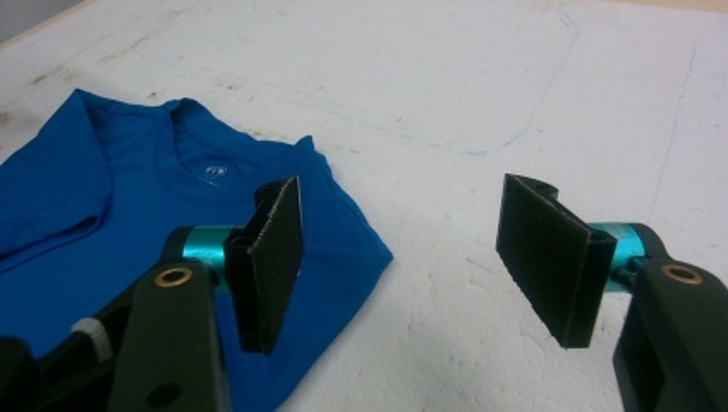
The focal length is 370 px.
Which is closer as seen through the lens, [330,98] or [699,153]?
[699,153]

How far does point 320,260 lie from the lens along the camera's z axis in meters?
0.179

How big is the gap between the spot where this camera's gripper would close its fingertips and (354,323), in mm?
74

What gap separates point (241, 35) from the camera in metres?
0.371

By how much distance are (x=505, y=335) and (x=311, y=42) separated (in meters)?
0.290

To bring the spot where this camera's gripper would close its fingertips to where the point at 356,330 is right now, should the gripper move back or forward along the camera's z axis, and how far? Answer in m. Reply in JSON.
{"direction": "forward", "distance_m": 0.054}

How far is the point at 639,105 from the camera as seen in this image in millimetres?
220

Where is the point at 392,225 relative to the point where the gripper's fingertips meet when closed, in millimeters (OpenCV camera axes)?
(6, 4, 85)

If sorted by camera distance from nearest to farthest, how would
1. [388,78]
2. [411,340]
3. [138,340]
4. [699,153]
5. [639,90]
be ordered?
[138,340] < [411,340] < [699,153] < [639,90] < [388,78]

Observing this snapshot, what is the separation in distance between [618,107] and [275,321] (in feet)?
0.776

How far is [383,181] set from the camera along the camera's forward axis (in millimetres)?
217

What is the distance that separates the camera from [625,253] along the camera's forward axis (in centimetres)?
7.7

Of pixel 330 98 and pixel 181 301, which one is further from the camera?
pixel 330 98

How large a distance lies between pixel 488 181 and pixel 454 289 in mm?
68

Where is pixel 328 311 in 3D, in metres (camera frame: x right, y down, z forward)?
(-0.015, 0.047, 0.164)

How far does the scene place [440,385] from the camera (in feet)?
0.481

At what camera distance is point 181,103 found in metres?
0.282

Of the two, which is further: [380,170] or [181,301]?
[380,170]

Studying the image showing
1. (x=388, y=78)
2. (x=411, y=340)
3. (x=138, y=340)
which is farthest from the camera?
(x=388, y=78)

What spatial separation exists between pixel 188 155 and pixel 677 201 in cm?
28.6

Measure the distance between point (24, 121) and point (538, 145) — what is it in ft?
1.405

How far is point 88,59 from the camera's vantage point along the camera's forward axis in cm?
39.7

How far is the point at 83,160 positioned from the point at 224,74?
0.423 ft

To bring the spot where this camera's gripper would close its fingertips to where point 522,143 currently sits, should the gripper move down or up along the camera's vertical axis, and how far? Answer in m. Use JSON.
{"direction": "up", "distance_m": 0.043}

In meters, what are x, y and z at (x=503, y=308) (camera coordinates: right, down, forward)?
(0.061, 0.044, 0.161)

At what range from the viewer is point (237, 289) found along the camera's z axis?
7.4 centimetres

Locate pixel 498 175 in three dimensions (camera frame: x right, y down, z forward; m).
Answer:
(0.074, -0.016, 0.205)
